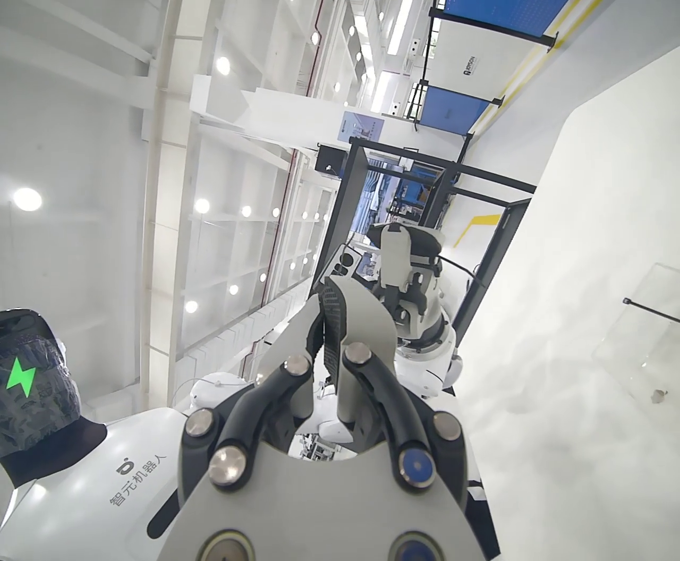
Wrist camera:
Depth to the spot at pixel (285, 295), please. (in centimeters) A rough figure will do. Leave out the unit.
570
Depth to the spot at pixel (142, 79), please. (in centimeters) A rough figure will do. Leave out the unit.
236
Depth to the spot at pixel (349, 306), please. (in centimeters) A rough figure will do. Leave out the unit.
10
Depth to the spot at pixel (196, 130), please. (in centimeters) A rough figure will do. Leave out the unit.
262
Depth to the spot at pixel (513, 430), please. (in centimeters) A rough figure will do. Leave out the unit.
34
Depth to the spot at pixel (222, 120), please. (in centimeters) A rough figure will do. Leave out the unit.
278
